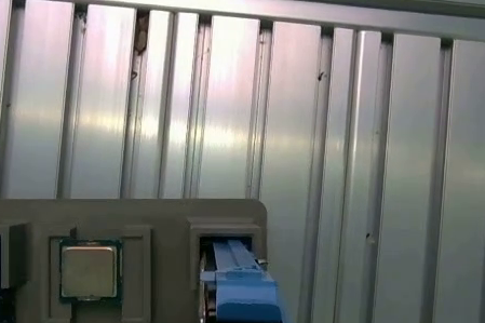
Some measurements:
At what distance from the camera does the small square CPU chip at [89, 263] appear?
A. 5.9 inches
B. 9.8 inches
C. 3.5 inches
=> B.
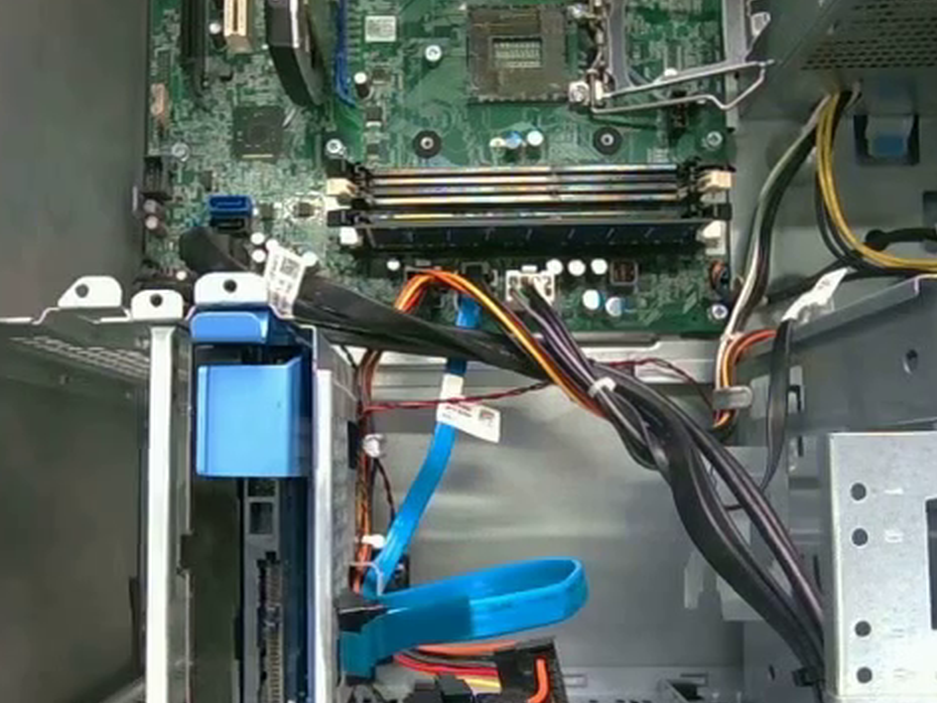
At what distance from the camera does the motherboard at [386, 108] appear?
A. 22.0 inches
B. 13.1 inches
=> B.
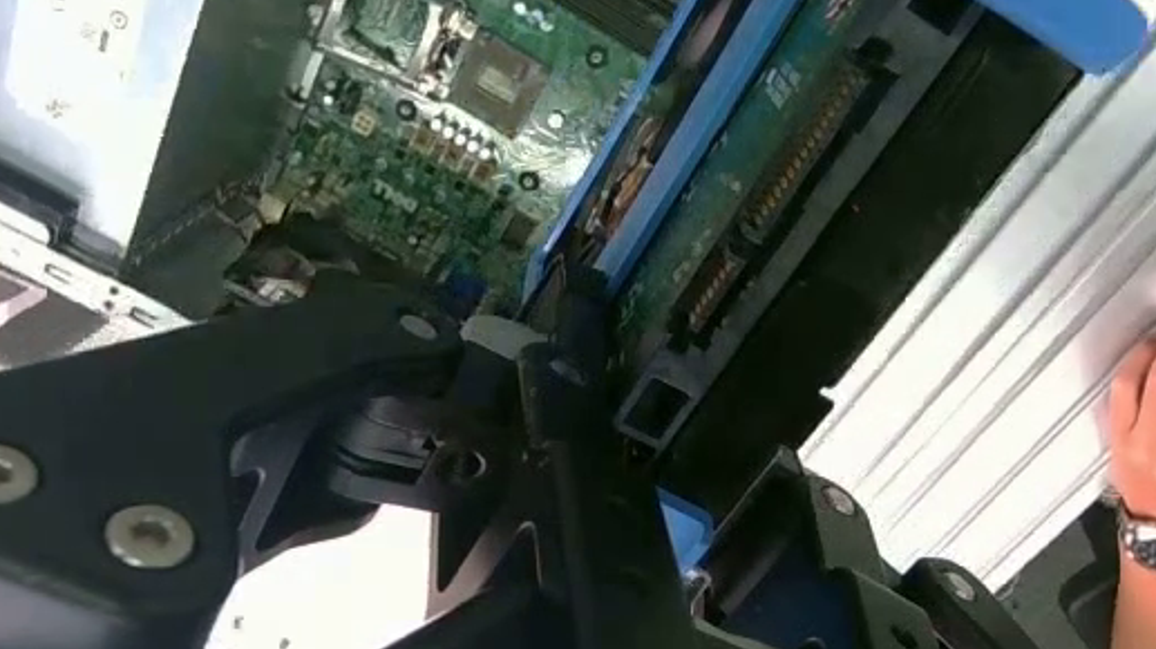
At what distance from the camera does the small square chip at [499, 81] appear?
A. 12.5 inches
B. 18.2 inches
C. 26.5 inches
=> B.
